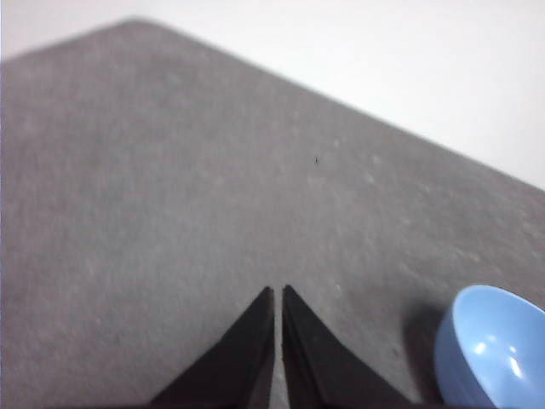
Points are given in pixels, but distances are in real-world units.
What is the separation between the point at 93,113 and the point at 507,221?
1.810ft

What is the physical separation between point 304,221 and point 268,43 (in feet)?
1.387

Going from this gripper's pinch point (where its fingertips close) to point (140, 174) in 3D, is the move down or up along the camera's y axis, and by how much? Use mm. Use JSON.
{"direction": "up", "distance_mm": 55}

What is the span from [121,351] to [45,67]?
1.069 feet

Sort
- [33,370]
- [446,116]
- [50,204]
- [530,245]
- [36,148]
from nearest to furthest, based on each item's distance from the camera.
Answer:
[33,370] < [50,204] < [36,148] < [530,245] < [446,116]

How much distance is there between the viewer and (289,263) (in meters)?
0.311

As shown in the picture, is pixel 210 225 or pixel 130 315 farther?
pixel 210 225

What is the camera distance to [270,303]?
0.108m

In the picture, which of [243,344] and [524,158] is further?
[524,158]

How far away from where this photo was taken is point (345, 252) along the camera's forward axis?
35.1cm

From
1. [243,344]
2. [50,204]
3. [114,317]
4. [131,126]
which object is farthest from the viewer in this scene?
[131,126]

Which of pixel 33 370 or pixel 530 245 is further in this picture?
pixel 530 245

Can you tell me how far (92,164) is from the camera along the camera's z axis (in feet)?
1.017

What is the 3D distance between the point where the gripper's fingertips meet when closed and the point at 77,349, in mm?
135

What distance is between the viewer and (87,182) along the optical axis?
0.292 metres

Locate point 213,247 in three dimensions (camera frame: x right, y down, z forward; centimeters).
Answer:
(-4.9, 3.2, 29.1)

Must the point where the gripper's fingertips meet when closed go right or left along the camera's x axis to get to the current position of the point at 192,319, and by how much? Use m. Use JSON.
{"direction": "left", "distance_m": 0.054}

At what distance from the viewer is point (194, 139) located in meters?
0.401

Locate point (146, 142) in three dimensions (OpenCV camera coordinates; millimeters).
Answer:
(-124, -58, 361)

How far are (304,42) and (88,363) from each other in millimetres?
600

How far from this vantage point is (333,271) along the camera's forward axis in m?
0.324

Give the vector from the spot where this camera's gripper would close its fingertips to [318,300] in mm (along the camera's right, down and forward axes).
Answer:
(29, 42, 168)

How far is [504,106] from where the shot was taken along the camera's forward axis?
682mm

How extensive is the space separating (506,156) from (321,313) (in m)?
0.625

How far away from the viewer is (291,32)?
0.651m

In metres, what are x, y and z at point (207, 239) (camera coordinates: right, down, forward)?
(-0.055, 0.026, 0.295)

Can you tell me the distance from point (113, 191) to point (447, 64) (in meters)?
0.589
